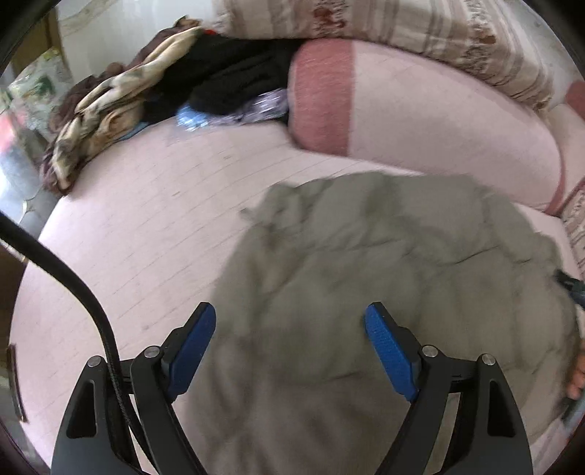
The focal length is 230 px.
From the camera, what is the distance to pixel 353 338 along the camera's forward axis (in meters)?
0.124

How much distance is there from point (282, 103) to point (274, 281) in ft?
1.162

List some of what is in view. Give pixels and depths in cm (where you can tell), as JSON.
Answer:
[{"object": "black cable", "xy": [73, 285]}, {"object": "pink bolster cushion", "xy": [402, 110], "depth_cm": 28.2}, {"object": "brown patterned blanket", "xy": [121, 106], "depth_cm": 30.6}, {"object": "crumpled olive-grey garment", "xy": [384, 263]}, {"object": "pale pink sofa seat", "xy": [146, 227], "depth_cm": 25.5}]

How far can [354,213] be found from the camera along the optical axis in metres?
0.170

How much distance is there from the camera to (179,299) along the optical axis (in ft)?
0.682

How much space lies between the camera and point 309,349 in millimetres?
127

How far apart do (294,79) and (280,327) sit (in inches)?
15.39

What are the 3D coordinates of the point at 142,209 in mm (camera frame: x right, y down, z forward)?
(-213, -49, 270)

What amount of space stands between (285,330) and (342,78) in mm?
359

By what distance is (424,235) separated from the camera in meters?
0.148

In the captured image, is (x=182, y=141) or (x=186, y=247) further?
(x=182, y=141)

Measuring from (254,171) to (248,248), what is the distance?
6.92 inches

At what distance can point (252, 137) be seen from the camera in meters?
0.350

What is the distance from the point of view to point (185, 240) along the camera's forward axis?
24.7 centimetres

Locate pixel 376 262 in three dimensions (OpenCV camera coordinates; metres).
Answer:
(0.060, 0.013, 0.149)

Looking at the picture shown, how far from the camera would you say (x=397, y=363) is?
71 mm

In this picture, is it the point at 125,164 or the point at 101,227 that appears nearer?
the point at 101,227

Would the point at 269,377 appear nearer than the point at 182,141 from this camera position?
Yes
